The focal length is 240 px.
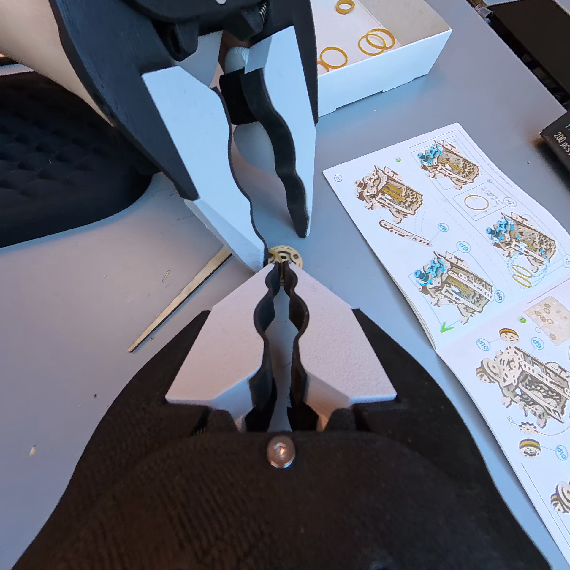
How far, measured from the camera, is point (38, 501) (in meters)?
0.119

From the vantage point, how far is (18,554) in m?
0.112

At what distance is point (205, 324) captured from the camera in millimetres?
89

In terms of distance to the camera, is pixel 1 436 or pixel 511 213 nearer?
pixel 1 436

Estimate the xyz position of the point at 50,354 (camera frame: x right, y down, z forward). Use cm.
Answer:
(-13.5, 4.0, 13.8)

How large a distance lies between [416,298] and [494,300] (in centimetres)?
5.6

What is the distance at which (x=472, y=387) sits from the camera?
0.146 meters

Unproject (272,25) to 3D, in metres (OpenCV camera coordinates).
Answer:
(-0.005, -0.105, 0.097)

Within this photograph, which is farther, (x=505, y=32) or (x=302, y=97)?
(x=505, y=32)

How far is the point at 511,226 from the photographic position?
7.18 inches

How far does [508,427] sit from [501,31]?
16.11 inches

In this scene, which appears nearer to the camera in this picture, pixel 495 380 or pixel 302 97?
pixel 302 97

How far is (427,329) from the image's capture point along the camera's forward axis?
0.514 ft

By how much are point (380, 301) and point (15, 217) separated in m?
0.233

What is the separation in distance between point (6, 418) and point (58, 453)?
0.113 feet

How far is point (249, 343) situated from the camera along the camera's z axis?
81 mm

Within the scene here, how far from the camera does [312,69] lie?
0.115 m
